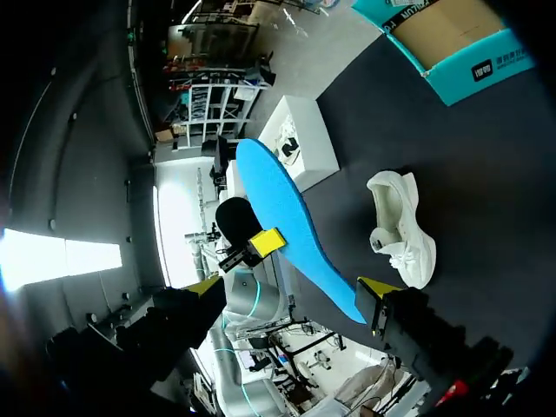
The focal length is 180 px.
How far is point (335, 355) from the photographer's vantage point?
202.9 cm

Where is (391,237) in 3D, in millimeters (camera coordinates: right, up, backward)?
(203, -48, -329)

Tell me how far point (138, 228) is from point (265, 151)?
5.131 metres

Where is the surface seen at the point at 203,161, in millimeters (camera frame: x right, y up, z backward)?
(-2426, 1462, -4509)

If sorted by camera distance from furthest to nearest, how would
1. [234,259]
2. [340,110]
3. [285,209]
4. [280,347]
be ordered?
[280,347], [340,110], [234,259], [285,209]

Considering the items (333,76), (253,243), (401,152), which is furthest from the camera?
(333,76)

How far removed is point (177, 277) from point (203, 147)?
340.1cm

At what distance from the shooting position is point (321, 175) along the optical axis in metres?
0.613

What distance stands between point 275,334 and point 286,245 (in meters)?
5.149

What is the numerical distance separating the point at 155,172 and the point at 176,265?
2.574 m

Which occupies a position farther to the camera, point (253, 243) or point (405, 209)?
point (405, 209)

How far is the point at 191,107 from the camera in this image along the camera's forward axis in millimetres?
2743

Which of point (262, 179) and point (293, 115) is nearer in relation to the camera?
point (262, 179)

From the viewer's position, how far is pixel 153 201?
3.742 m

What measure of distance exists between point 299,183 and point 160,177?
4965 millimetres

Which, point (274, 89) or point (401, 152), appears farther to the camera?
point (274, 89)

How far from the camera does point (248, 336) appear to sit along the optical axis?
1.746 m

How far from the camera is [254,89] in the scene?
2854 mm

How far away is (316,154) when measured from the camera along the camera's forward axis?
541mm

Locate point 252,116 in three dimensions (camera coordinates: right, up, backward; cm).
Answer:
(-86.6, 216.7, -360.7)

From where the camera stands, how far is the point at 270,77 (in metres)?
2.487

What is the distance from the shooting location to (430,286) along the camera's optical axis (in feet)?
1.078

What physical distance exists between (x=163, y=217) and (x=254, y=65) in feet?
13.532
